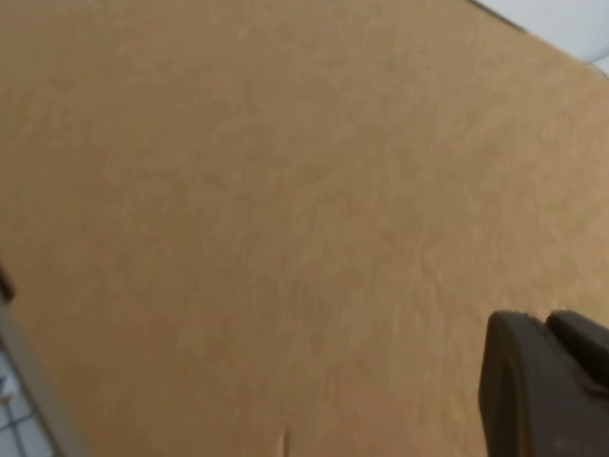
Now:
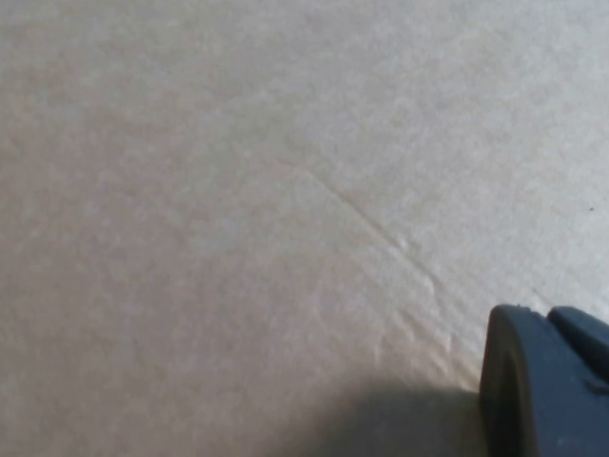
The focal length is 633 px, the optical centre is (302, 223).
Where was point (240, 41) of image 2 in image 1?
[330, 144]
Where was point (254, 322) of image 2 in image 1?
[333, 303]
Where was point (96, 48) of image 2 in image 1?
[246, 154]
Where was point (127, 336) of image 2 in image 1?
[262, 308]
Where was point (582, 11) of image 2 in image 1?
[578, 108]
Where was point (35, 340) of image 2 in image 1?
[215, 308]
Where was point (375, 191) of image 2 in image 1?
[412, 230]
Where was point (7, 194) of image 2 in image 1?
[199, 235]
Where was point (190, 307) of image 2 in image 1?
[296, 294]
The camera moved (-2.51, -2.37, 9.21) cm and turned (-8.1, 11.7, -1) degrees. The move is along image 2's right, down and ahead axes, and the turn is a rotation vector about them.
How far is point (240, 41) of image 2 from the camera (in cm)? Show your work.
In image 1: (330, 144)
Lens distortion: small
Without the rotation = (330, 144) rotated by (8.1, -11.7, 1) degrees = (201, 48)
Shift in x = 201 - 240 = -39 px
Pixels from centre = 201 - 302 = -101 px
Depth = (focal length * move right - pixels from centre * move ahead) / shift = (633 * (-2.51) - (-101) * 9.21) / (-39) = (-1588.83 - (-930.21)) / (-39) = -658.62 / (-39) = 16.9 cm
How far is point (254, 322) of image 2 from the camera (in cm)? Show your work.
In image 1: (333, 303)
Lens distortion: small
Without the rotation = (333, 303) rotated by (8.1, -11.7, 1) degrees = (202, 213)
Shift in y = 213 - 322 = -109 px
Pixels from centre = 213 - 223 = -10 px
Depth = (focal length * move down - pixels from centre * move ahead) / shift = (633 * (-2.37) - (-10) * 9.21) / (-109) = (-1500.21 - (-92.1)) / (-109) = -1408.11 / (-109) = 12.9 cm
